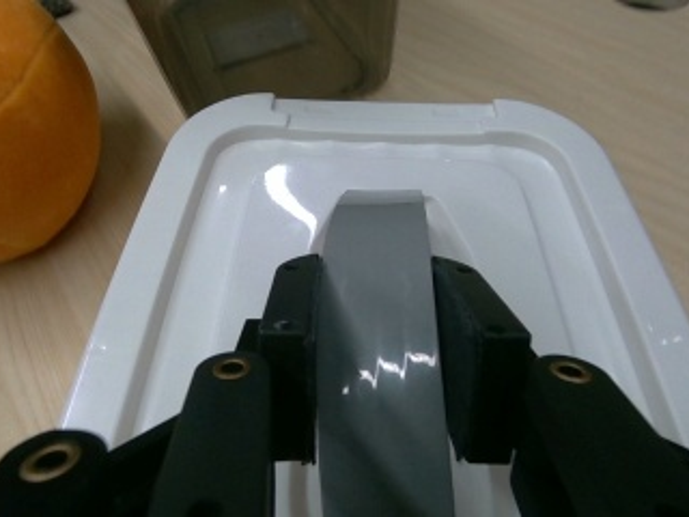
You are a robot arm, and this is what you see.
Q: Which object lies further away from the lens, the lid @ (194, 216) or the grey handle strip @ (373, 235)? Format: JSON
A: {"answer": "lid"}
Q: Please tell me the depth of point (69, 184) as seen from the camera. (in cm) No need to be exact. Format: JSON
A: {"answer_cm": 20}
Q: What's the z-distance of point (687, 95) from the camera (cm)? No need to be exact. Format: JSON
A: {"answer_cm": 26}
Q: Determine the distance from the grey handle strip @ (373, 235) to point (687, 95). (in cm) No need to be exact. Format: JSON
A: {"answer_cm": 26}
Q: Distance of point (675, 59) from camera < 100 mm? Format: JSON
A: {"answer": false}
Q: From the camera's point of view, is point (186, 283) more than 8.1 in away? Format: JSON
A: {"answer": false}
